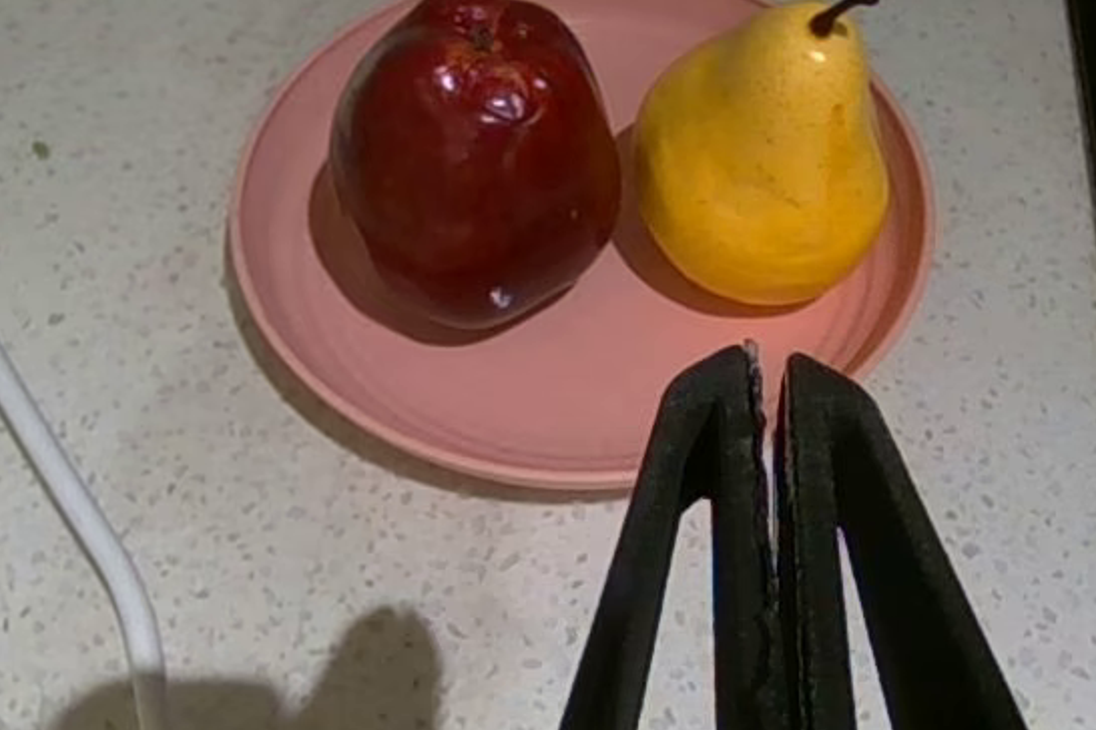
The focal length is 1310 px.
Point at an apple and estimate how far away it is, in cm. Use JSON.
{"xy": [474, 167], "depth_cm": 30.9}
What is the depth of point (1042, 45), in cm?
42.5
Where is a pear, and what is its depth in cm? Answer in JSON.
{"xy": [759, 143], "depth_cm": 32.0}
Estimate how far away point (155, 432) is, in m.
0.336
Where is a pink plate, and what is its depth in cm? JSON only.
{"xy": [518, 404], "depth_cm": 34.0}
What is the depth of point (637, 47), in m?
0.411
